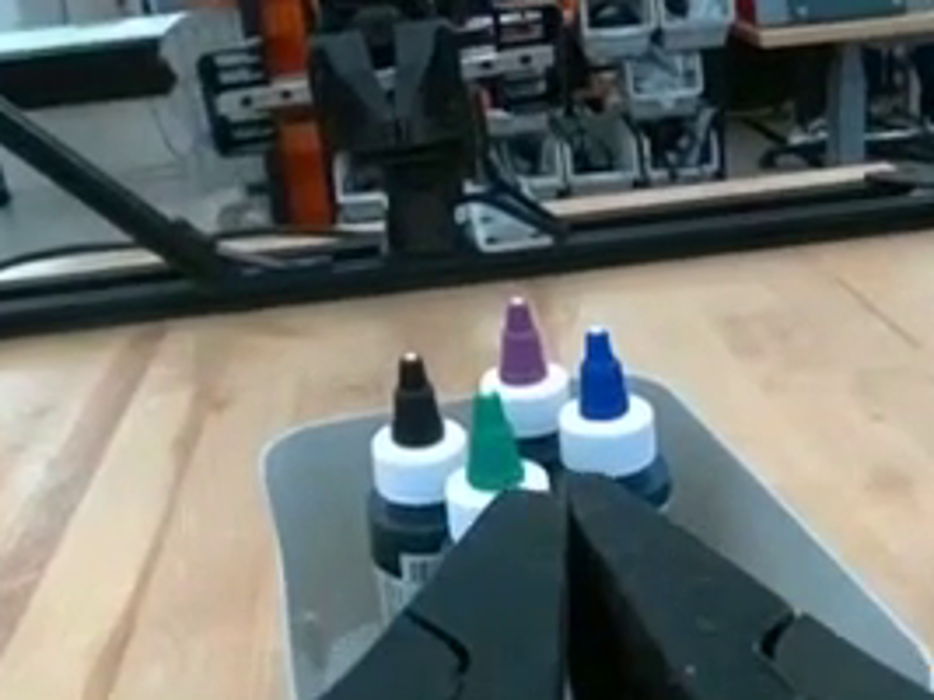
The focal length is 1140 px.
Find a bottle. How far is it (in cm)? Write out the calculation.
Position in the image: (610, 449)
Opposite edges: (559, 436), (651, 411)
Apparent size = √((651 − 559)² + (436 − 411)²) = 95 px
Actual size ≈ 2.7 cm
Depth = focal length × actual size ÷ apparent size = 1140 × 2.7 ÷ 95 = 32.4 cm
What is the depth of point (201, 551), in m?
0.47
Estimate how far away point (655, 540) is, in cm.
8.6
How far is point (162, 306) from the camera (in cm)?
74.6
